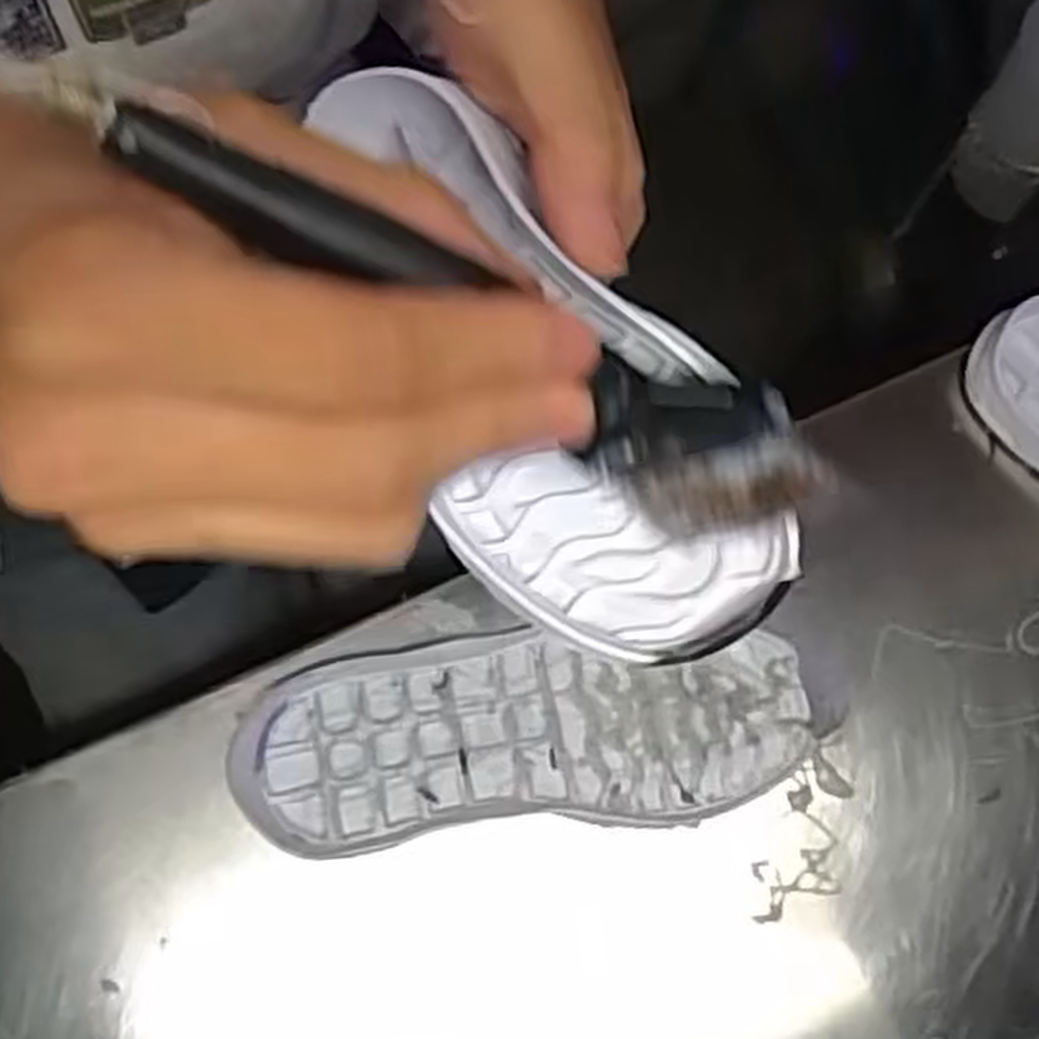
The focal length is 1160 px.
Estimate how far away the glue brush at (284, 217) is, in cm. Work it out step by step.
Edges: (101, 140), (831, 476)
Real span across the line of sight ≈ 14.6 cm
Span in pixels = sqrt((831 - 101)^2 + (476 - 140)^2) = 804 px
Distance from the camera = focal length * real span / span in pixels = 1160 * 14.6 / 804 = 21.1 cm
